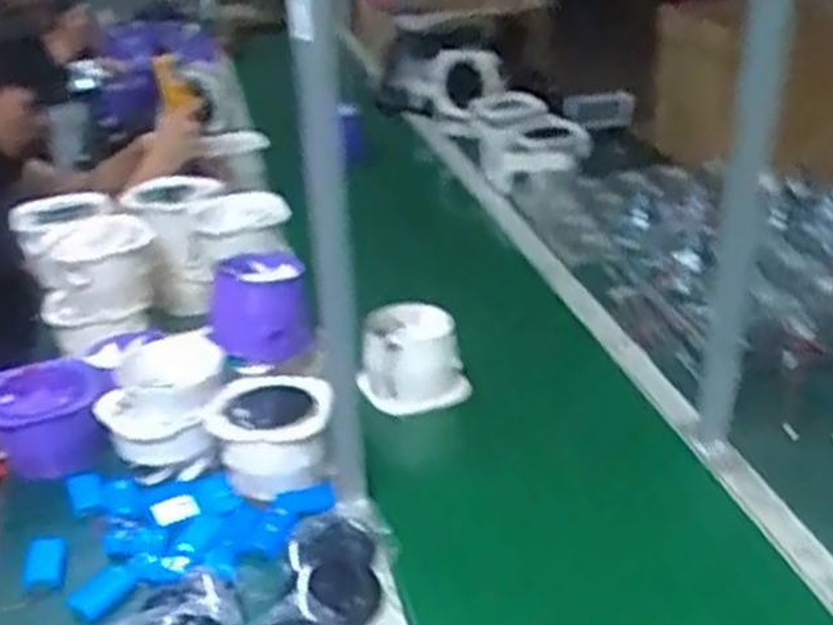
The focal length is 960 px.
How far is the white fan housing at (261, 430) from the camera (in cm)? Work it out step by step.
Endpoints: (205, 416), (332, 416)
Actual size ≈ 15.2 cm
Apparent size = 332 - 205 = 127 px
Depth = focal length * actual size / apparent size = 960 * 15.2 / 127 = 114.9 cm
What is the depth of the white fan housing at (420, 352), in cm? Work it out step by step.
Endpoints: (357, 383), (470, 383)
Actual size ≈ 16.2 cm
Apparent size = 470 - 357 = 113 px
Depth = focal length * actual size / apparent size = 960 * 16.2 / 113 = 137.6 cm
